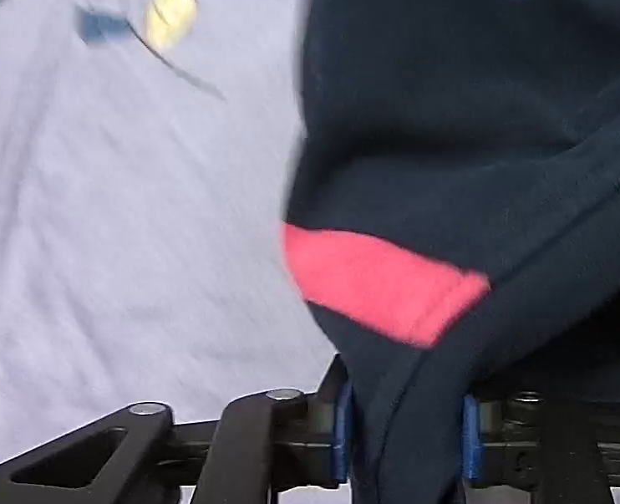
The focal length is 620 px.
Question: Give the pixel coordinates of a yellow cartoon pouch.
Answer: no yellow cartoon pouch in view

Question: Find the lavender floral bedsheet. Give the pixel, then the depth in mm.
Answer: (40, 150), 298 mm

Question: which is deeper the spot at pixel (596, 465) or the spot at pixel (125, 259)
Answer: spot at pixel (125, 259)

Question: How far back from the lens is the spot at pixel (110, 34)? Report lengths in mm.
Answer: 323

